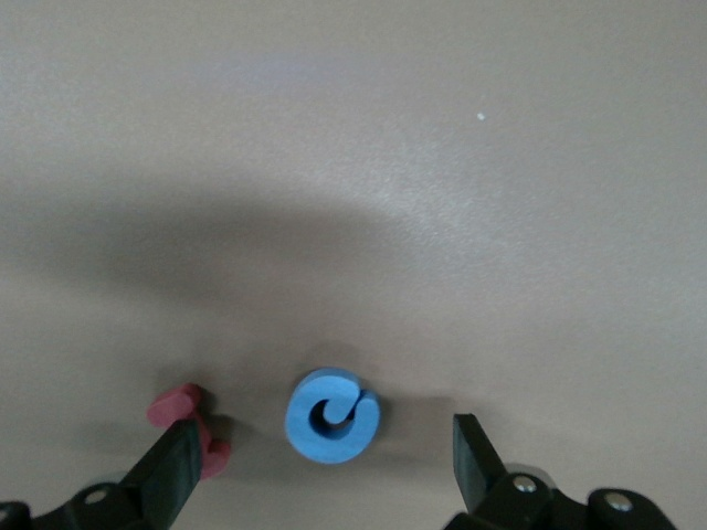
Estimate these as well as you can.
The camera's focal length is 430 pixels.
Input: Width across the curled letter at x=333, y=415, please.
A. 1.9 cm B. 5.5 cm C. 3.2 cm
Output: C
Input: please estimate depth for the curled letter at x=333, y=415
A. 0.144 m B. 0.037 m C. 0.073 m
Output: A
